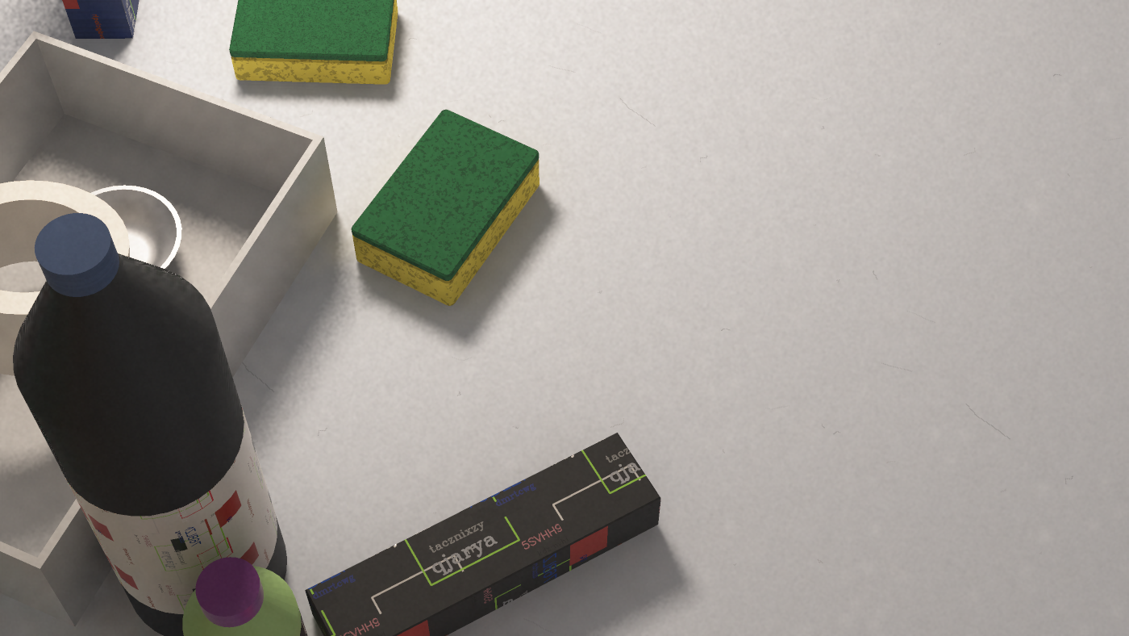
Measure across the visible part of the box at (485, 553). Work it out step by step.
Real size ≈ 5.5 cm
Endpoints: (463, 510), (509, 601)
Apparent size = √((509 - 463)² + (601 - 510)²) = 102 px
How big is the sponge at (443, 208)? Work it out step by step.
Real size ≈ 11.3 cm
Endpoints: (393, 278), (498, 132)
Apparent size = √((498 - 393)² + (278 - 132)²) = 180 px
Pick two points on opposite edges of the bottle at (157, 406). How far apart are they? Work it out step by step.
Real size ≈ 8.5 cm
Endpoints: (56, 459), (229, 369)
Apparent size = √((229 - 56)² + (459 - 369)²) = 195 px
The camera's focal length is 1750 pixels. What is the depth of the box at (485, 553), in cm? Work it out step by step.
Distance from the camera = focal length · real size / apparent size = 1750 · 5.5 / 102 = 94.4 cm
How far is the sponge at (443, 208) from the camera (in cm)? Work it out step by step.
Distance from the camera = focal length · real size / apparent size = 1750 · 11.3 / 180 = 109.9 cm
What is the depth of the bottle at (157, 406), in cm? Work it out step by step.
Distance from the camera = focal length · real size / apparent size = 1750 · 8.5 / 195 = 76.3 cm
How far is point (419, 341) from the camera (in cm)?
103.5
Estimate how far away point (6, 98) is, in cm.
105.4
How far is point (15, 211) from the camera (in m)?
0.997
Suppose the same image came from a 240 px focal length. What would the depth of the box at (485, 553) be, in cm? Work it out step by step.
Distance from the camera = focal length · real size / apparent size = 240 · 5.5 / 102 = 12.9 cm
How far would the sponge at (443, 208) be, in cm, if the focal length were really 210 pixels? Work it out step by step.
Distance from the camera = focal length · real size / apparent size = 210 · 11.3 / 180 = 13.2 cm
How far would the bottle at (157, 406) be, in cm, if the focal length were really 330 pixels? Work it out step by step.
Distance from the camera = focal length · real size / apparent size = 330 · 8.5 / 195 = 14.4 cm
